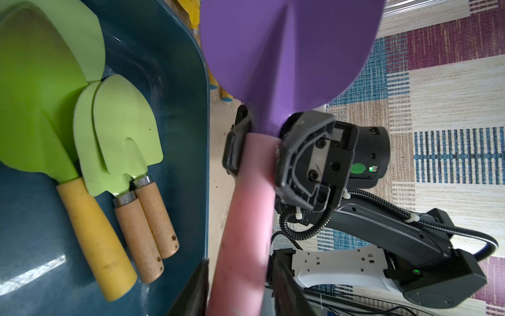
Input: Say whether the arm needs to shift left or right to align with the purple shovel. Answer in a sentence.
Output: For alignment with the purple shovel, the direction of travel is right.
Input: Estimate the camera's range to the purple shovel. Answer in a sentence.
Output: The purple shovel is at a depth of 86 mm.
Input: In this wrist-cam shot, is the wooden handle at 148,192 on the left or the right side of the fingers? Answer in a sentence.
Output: Compared with the jaws, the wooden handle at 148,192 is off to the left.
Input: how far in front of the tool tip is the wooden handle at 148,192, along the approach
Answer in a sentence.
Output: Looking down the gripper's axis, the fingertips are behind the wooden handle at 148,192 by 89 mm.
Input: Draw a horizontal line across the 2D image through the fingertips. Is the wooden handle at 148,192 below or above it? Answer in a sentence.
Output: The wooden handle at 148,192 appears above the fingertips in the 2D image.
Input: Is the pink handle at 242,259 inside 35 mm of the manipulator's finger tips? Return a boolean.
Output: True
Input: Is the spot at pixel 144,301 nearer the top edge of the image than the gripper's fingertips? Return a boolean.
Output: False.
